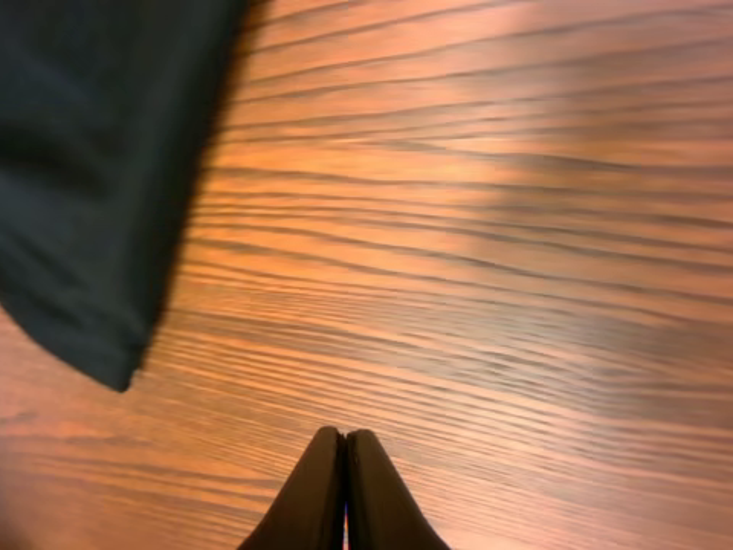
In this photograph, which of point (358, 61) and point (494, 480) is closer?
point (358, 61)

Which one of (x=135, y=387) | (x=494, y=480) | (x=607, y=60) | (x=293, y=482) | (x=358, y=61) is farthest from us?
(x=135, y=387)

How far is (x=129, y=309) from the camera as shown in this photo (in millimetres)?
220

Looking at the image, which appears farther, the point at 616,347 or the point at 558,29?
the point at 616,347

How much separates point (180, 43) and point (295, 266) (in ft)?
0.29

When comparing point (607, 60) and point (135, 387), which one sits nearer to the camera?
point (607, 60)

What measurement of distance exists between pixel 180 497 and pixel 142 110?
217mm

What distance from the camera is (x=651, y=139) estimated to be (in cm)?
13.6

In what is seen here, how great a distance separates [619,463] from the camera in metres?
0.18

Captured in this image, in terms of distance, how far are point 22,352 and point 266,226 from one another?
0.655 feet

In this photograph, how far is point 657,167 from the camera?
0.14 meters

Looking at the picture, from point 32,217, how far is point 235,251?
0.11 m

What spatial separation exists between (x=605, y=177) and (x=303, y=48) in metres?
0.10

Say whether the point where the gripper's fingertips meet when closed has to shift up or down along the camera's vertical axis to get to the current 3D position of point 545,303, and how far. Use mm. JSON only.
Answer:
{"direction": "up", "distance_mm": 25}

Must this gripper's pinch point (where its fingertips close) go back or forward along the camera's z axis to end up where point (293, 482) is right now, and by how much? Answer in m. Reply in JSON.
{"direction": "back", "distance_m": 0.025}

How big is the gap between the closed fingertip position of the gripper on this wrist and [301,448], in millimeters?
145

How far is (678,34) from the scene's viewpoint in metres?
0.12

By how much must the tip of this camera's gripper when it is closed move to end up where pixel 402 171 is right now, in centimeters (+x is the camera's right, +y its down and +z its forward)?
(1.6, -6.8, 6.7)

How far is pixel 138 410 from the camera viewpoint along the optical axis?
0.862ft

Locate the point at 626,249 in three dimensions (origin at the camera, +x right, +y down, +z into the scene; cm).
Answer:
(7.6, -0.7, 14.8)

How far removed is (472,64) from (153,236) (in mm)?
141

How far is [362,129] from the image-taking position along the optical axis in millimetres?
161

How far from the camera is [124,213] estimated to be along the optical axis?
204 mm

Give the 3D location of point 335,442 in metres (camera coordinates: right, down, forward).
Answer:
(-0.005, 0.029, 0.085)

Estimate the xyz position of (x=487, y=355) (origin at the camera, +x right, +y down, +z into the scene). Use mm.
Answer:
(43, 28, 178)

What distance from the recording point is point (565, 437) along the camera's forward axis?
18.0cm

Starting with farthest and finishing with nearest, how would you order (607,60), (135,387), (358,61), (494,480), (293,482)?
(135,387) → (494,480) → (358,61) → (607,60) → (293,482)
